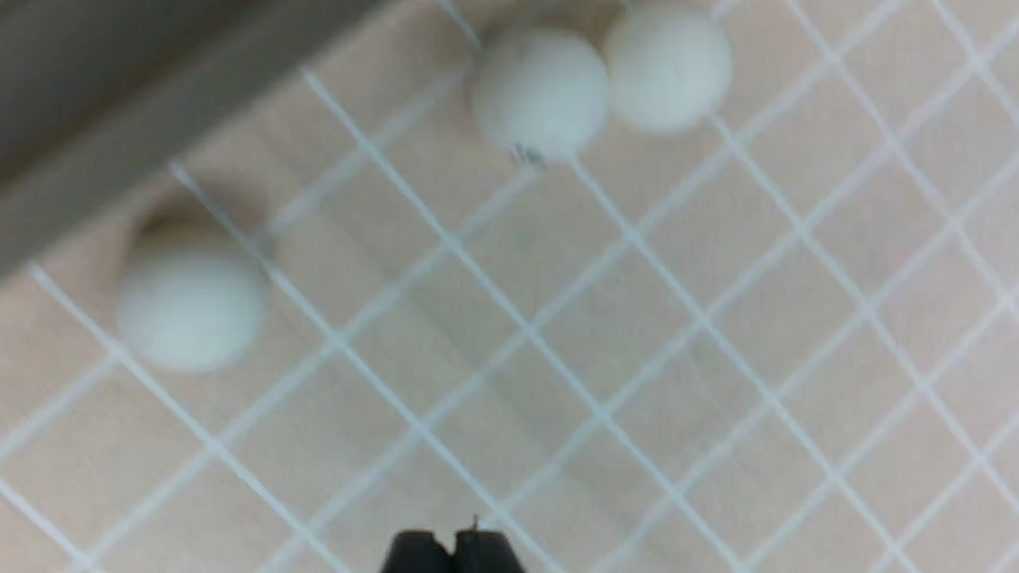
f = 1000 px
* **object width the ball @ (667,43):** 1.4 inches
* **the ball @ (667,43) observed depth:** 10.9 inches
